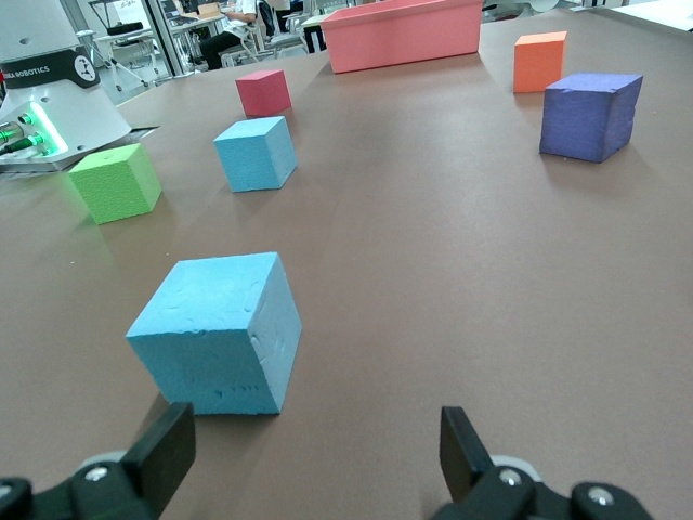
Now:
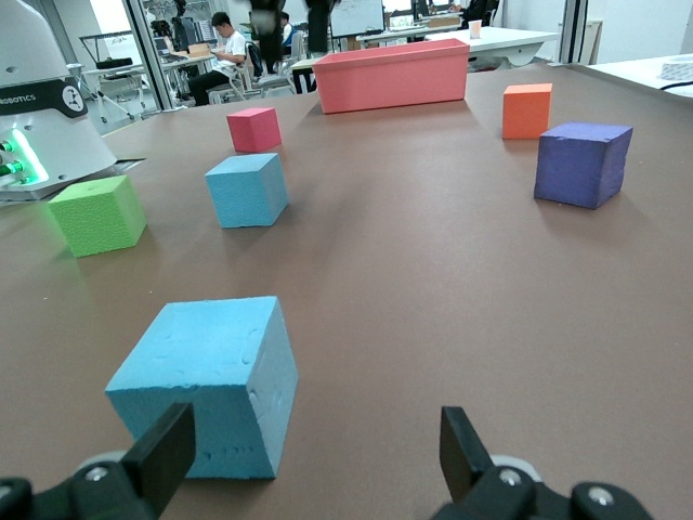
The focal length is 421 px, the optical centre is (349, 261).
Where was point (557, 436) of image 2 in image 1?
[537, 375]
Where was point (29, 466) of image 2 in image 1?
[69, 405]
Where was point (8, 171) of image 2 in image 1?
[30, 144]
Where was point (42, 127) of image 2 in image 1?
[58, 98]
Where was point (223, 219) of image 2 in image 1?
[233, 183]
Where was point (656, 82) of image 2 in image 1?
[685, 24]
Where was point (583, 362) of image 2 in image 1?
[570, 310]
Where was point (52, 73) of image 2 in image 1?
[63, 43]
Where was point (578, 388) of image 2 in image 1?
[563, 333]
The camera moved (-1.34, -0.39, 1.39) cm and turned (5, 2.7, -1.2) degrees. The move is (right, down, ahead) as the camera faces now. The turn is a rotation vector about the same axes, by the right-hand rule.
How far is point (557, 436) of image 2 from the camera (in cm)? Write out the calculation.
Same point in image 1: (537, 375)
Lens distortion: small
Corrected for the turn = (537, 375) rotated by (-5, -2.7, 1.2) degrees = (516, 417)
Parallax in x = 516 - 557 = -41 px
Pixels from centre = 516 - 349 = 167 px
Depth = (focal length * move right - pixels from centre * move ahead) / parallax = (421 * (-1.34) - 167 * 1.39) / (-41) = (-564.14 - 232.13) / (-41) = -796.27 / (-41) = 19.4 cm
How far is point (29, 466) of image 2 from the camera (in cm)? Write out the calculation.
Same point in image 1: (69, 405)
Lens distortion: small
Corrected for the turn = (69, 405) rotated by (-5, -2.7, 1.2) degrees = (25, 447)
Parallax in y = 447 - 466 = -19 px
Pixels from centre = 447 - 261 = 186 px
Depth = (focal length * move down - pixels from centre * move ahead) / parallax = (421 * (-0.39) - 186 * 1.39) / (-19) = (-164.19 - 258.54) / (-19) = -422.73 / (-19) = 22.2 cm
